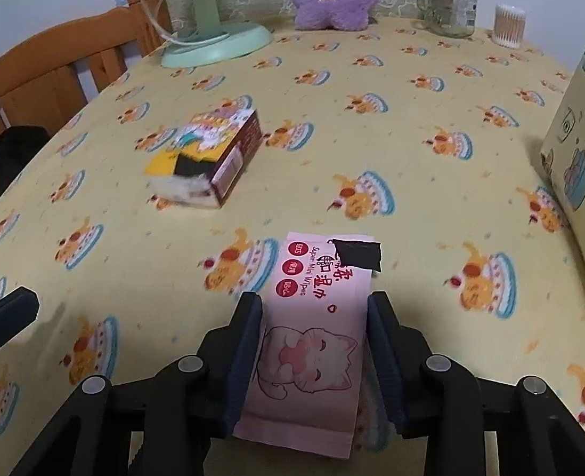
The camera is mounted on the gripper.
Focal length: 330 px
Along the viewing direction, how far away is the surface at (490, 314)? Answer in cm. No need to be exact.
~12 cm
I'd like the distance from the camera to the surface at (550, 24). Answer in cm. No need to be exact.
~41 cm
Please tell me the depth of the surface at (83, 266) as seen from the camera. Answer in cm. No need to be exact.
~17 cm
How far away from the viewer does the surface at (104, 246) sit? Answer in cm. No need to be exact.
~18 cm
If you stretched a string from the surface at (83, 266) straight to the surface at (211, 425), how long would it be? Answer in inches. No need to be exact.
~6 in
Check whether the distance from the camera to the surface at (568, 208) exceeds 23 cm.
no
